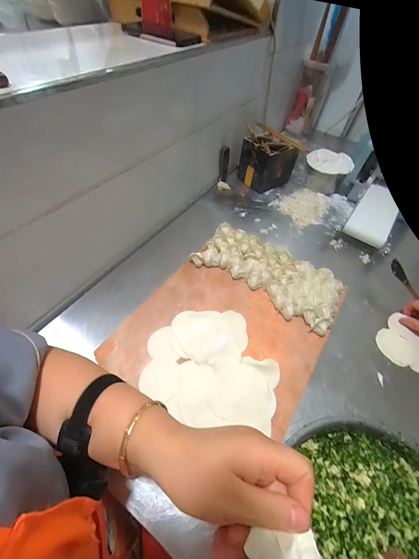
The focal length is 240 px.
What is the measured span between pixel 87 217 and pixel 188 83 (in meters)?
0.423

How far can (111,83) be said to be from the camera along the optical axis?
1.248 feet

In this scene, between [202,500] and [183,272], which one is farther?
[183,272]

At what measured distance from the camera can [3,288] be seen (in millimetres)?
429

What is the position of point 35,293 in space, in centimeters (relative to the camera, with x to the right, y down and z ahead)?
(-34.5, 2.8, 46.9)

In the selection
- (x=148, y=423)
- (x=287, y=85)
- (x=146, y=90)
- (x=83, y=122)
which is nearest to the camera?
(x=148, y=423)

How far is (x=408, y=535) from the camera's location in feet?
1.081

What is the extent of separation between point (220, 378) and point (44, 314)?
14.93 inches

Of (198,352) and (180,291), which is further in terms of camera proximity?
(180,291)

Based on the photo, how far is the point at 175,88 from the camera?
57.6cm

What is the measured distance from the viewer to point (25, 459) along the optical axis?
176 millimetres

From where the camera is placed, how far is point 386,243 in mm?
633

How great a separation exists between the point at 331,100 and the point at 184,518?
1452mm

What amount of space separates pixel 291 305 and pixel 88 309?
43.8 cm

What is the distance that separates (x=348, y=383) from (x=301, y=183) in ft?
2.234

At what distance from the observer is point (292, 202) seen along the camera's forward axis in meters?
0.791

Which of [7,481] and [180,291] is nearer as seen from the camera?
[7,481]

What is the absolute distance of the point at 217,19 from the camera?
1.612ft

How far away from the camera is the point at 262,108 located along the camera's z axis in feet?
2.857

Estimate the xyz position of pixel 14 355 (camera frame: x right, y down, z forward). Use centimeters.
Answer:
(-19.9, 7.8, 24.3)

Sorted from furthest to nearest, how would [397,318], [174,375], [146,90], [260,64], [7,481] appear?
1. [260,64]
2. [397,318]
3. [146,90]
4. [174,375]
5. [7,481]

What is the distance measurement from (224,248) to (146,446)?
459mm

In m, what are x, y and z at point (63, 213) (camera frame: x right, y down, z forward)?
(-0.252, -0.113, 0.405)
